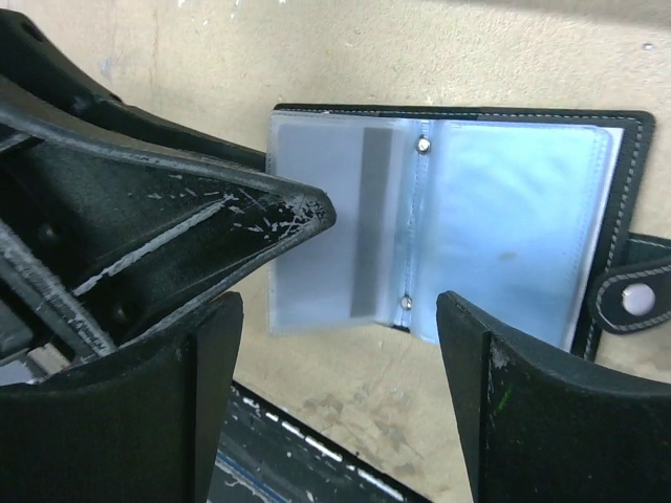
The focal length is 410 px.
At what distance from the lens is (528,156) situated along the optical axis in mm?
149

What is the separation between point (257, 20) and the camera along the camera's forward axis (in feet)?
0.67

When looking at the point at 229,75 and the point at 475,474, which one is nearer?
the point at 475,474

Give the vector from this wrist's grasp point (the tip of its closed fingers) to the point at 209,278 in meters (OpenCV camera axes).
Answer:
(-0.042, -0.009, -0.018)

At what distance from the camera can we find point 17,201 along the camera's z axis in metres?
0.11

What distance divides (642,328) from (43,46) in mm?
215

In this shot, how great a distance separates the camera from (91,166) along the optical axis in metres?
0.11

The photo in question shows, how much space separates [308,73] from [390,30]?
0.146ft

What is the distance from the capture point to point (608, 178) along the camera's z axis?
0.457 feet

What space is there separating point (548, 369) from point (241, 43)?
0.21 metres

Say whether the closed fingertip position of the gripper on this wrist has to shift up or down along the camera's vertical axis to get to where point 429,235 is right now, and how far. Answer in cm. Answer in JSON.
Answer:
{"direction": "up", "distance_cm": 2.5}

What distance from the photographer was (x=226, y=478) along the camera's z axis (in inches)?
11.74

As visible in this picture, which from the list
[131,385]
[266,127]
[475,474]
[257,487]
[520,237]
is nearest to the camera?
[131,385]

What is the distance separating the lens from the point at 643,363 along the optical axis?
154mm

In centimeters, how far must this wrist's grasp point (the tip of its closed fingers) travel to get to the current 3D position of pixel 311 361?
10.2

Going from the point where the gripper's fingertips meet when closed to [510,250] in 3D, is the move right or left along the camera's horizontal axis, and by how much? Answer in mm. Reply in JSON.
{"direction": "right", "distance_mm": 66}

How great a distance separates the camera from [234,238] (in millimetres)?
130

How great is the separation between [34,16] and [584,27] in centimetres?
36.1

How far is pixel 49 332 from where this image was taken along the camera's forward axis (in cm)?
11.8

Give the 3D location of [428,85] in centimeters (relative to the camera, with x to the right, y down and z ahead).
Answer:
(3.6, -7.1, 17.1)

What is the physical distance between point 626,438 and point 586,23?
14.2 centimetres

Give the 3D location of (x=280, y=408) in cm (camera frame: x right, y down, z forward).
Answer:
(-4.0, 9.7, 26.5)

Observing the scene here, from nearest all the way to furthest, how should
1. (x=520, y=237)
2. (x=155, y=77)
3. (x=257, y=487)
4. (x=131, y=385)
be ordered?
(x=131, y=385)
(x=520, y=237)
(x=155, y=77)
(x=257, y=487)

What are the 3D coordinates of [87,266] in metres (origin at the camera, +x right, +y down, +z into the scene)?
(-0.076, 0.003, 0.121)

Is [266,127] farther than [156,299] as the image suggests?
Yes

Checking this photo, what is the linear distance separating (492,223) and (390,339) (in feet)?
0.27

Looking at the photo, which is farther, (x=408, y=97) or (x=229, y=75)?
(x=229, y=75)
